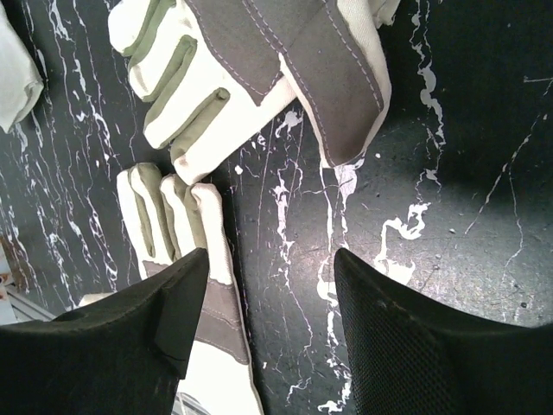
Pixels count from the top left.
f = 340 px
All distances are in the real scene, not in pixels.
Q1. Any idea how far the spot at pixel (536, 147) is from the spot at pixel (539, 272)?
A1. 2 inches.

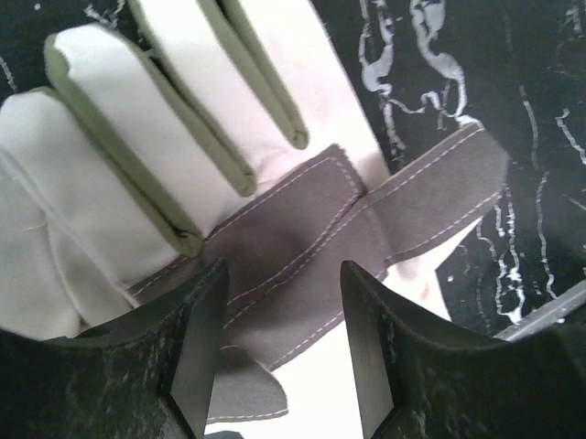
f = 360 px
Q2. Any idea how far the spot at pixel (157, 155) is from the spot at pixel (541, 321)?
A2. 11 inches.

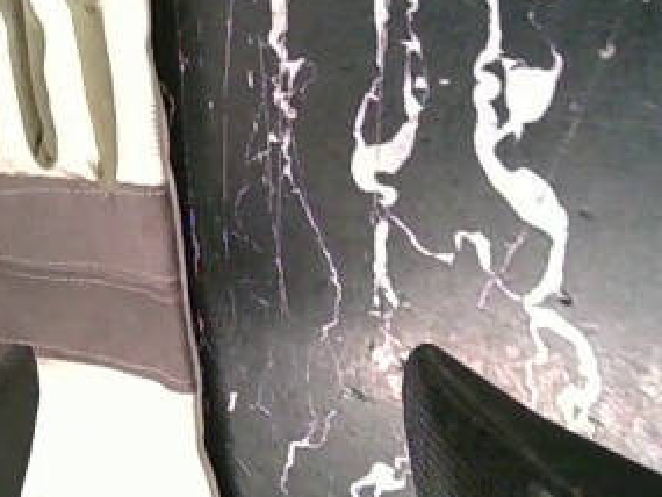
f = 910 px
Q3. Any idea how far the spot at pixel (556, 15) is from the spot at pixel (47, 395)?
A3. 10 inches.

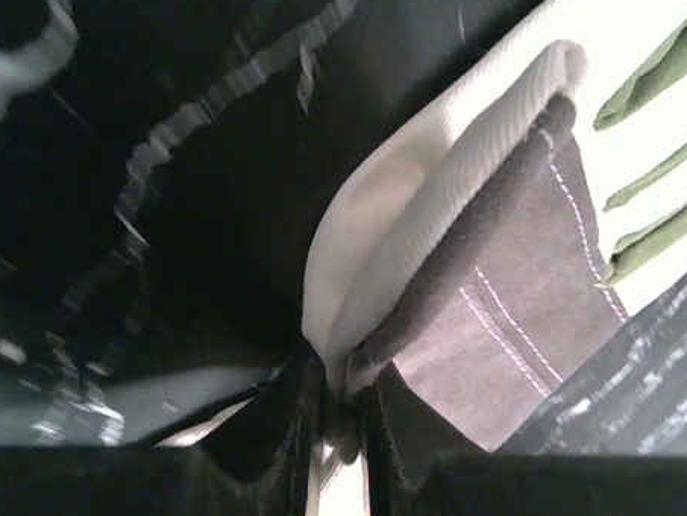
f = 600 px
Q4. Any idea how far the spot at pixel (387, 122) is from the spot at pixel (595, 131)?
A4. 2 inches.

